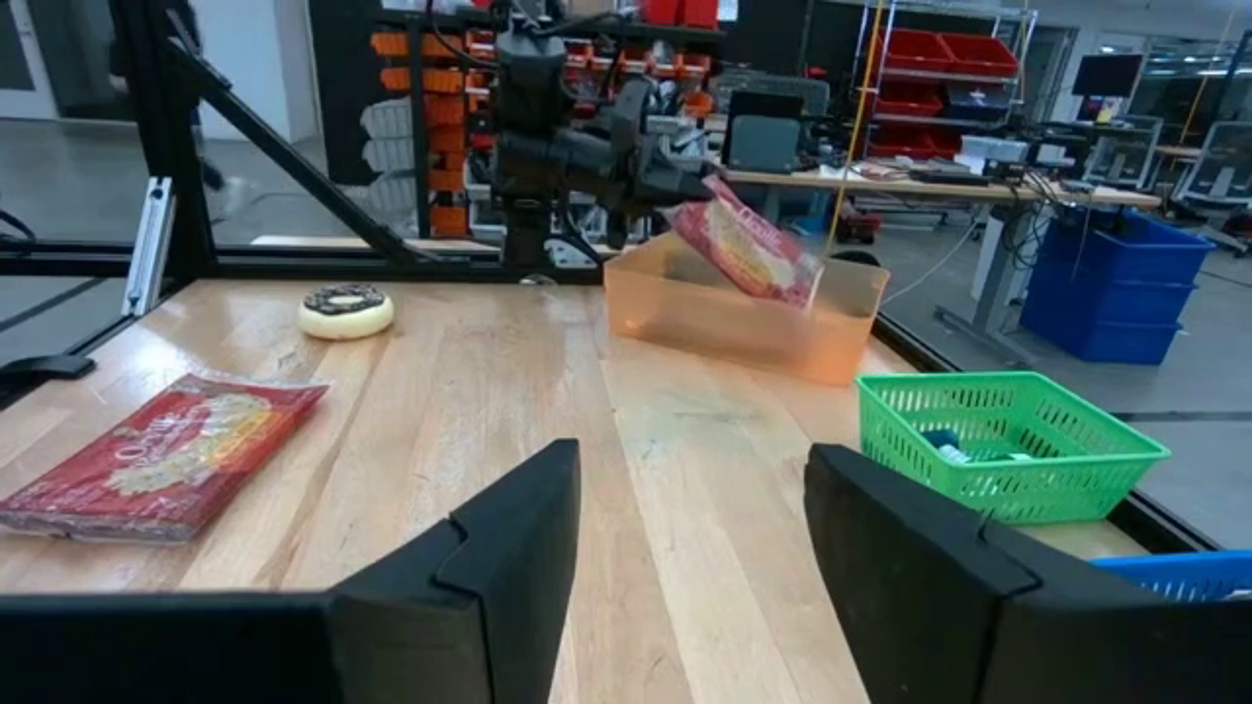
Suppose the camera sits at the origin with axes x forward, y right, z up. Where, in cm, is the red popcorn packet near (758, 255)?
(57.7, 11.7, 9.1)
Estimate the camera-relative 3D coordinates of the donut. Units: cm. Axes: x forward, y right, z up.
(58.5, -26.5, 4.1)
